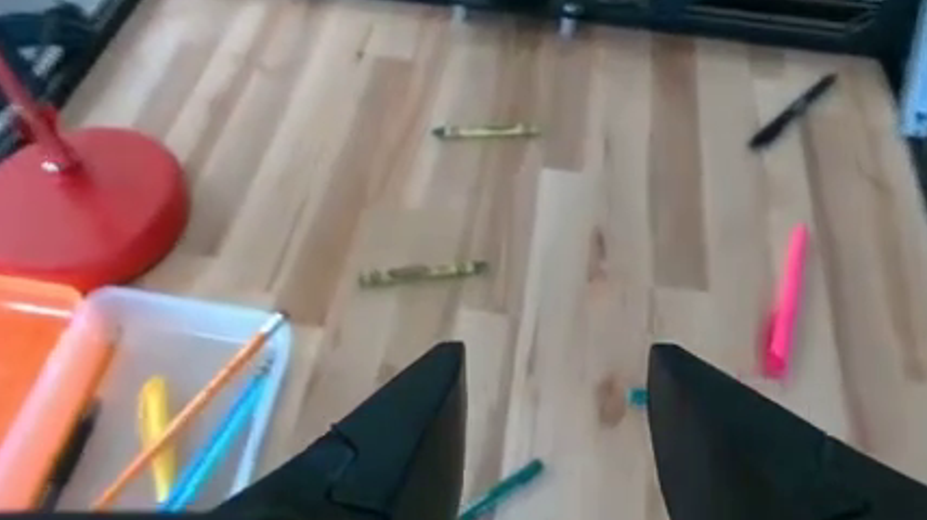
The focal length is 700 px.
the orange pencil at column 254, row 343 distance (gripper tips) (cm) ... 37.8
Vertical direction from the gripper axis to the teal pen at column 525, row 477 in wrist view ... down
remaining end effector advance to the teal pen at column 525, row 477 (cm) ... 25.4
